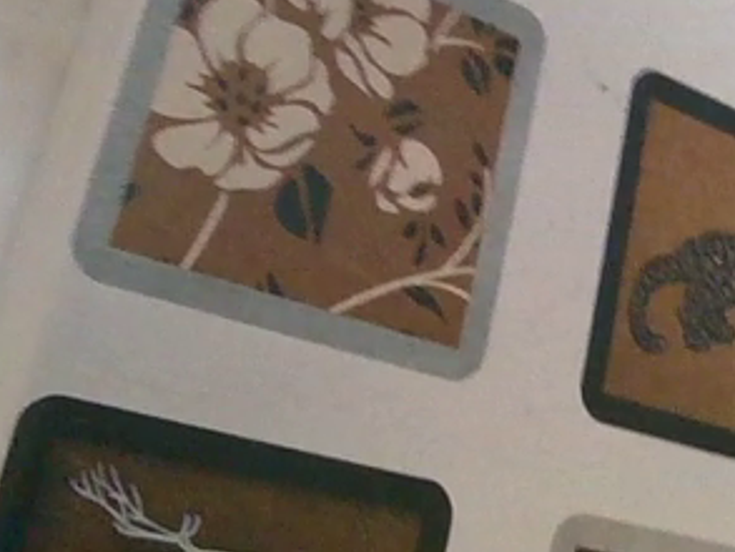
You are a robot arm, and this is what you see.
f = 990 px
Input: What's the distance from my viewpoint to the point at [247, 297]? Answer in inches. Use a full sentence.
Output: The point at [247, 297] sits 3.5 inches from the camera.
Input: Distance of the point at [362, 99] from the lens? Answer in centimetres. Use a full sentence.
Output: The point at [362, 99] lies at roughly 9.5 centimetres from the camera.
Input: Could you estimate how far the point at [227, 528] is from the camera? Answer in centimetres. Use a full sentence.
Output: The point at [227, 528] is at a depth of 8.6 centimetres.
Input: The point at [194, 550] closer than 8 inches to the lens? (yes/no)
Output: Yes.
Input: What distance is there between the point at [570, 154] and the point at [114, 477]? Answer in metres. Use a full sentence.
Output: Going straight from the point at [570, 154] to the point at [114, 477] covers 0.056 metres.
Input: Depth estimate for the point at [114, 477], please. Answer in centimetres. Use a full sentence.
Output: Seen from the camera, the point at [114, 477] lies at a depth of 8.4 centimetres.
